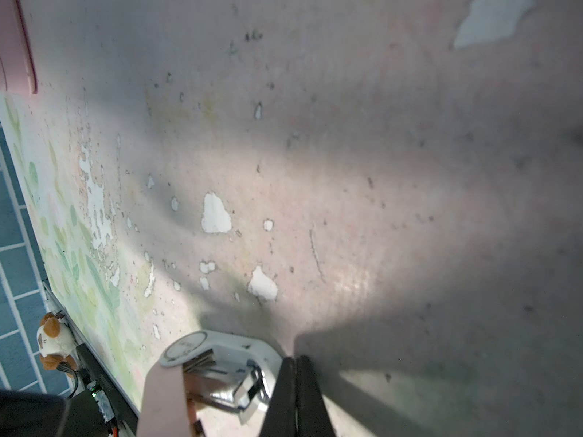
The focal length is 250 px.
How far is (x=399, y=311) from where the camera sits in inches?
2.64

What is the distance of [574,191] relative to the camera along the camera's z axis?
1.73 inches

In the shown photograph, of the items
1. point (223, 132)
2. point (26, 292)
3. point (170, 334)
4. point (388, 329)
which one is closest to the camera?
point (388, 329)

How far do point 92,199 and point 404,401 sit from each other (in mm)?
242

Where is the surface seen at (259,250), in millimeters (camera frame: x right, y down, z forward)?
(-12, 12, 96)

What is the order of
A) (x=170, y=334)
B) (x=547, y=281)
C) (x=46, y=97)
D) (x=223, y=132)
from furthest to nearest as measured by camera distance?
(x=46, y=97)
(x=170, y=334)
(x=223, y=132)
(x=547, y=281)

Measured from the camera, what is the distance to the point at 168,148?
4.66 inches

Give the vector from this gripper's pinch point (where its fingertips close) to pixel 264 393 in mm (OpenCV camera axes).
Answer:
(-11, 12, 5)

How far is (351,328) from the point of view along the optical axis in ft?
0.255

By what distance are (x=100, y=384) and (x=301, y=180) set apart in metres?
0.393

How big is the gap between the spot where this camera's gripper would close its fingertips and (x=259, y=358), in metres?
0.013

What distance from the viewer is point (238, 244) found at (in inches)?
4.03

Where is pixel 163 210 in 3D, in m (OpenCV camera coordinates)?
(-0.069, -0.004, 0.134)

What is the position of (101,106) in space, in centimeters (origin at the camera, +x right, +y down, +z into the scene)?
(-11.5, -6.3, 15.2)

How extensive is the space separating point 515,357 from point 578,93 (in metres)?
0.050

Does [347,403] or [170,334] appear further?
[170,334]

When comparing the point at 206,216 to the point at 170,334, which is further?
the point at 170,334

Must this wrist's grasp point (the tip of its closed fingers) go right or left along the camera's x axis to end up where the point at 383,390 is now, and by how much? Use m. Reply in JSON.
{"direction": "right", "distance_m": 0.029}

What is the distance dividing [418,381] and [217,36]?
120 mm

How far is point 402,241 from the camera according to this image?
0.208ft

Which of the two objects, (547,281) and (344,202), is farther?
(344,202)

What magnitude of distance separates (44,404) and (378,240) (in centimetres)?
11.4

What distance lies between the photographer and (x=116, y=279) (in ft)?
0.678

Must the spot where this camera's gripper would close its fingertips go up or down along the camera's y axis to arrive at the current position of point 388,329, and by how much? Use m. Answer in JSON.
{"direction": "up", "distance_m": 0.024}

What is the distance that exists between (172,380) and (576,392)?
0.399 feet

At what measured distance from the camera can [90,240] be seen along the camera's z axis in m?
0.226

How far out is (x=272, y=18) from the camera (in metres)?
0.073
